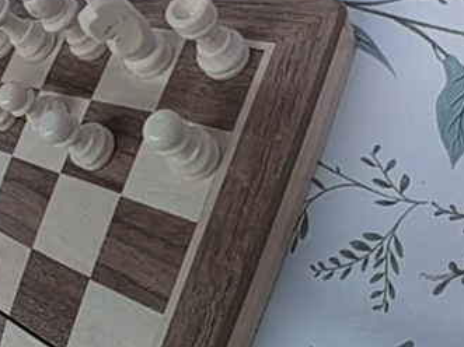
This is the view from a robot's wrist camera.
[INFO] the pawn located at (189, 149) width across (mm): 14
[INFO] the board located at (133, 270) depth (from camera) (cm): 15
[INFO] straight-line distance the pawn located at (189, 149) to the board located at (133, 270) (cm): 4
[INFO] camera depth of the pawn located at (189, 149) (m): 0.13
